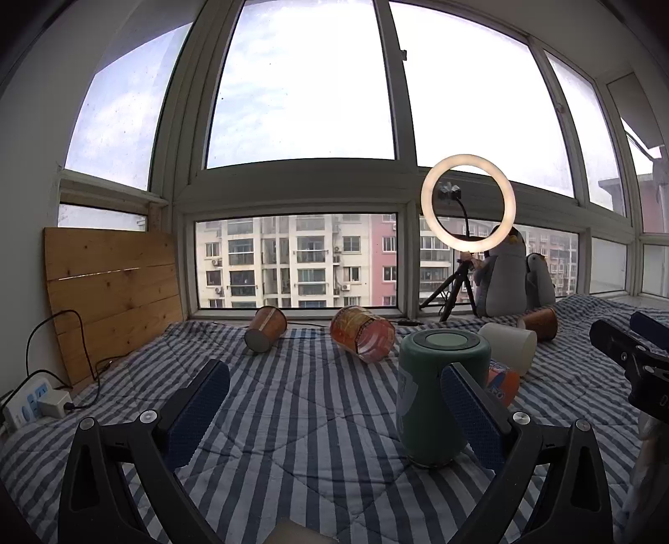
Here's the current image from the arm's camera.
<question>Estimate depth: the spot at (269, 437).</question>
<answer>232 millimeters</answer>
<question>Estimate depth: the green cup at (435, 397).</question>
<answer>164 millimeters</answer>
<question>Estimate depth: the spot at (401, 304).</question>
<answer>758 millimeters</answer>
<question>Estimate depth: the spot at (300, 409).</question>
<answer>290 millimeters</answer>
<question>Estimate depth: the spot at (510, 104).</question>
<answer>675 millimeters</answer>
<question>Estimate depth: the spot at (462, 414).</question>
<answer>85 millimeters</answer>
